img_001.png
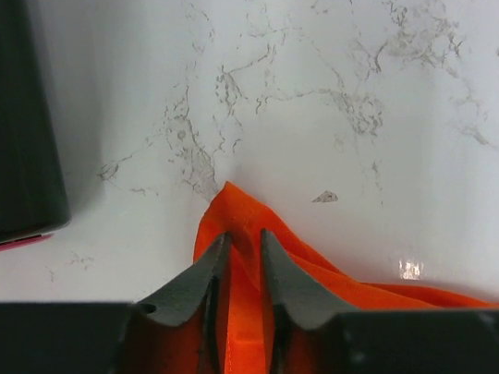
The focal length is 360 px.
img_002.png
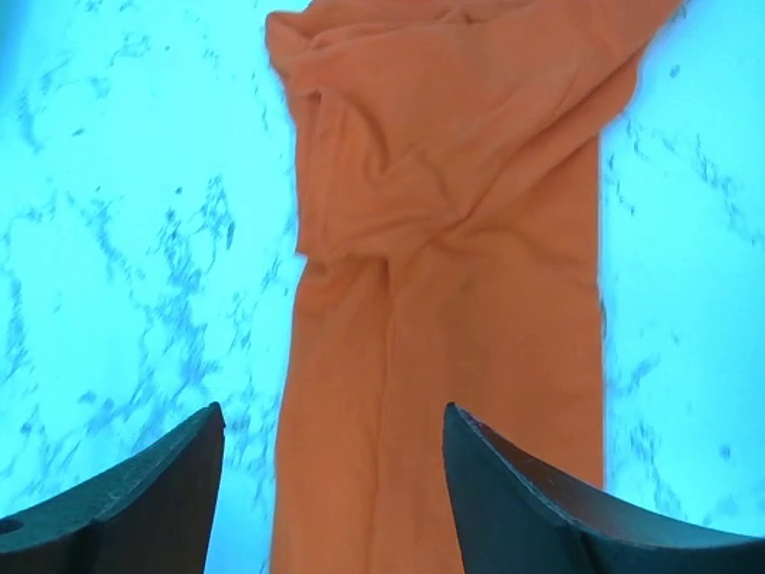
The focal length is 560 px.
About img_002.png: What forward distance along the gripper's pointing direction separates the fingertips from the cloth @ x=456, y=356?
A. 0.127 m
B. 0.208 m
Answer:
A
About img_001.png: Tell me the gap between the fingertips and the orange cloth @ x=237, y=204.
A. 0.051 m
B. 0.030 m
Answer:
B
